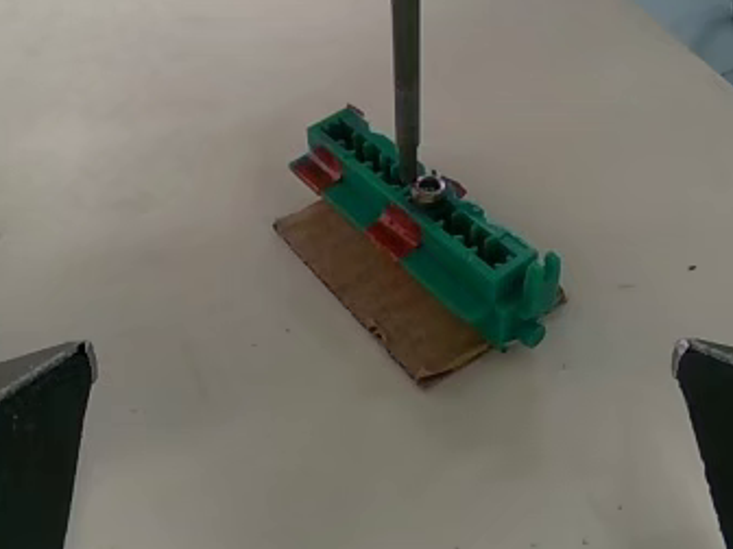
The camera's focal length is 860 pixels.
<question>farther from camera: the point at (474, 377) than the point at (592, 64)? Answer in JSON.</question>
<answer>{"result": false}</answer>
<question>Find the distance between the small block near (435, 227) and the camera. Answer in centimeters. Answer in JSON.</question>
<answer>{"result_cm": 12.6}</answer>
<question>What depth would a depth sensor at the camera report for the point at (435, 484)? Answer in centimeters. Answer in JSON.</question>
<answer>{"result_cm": 10.7}</answer>
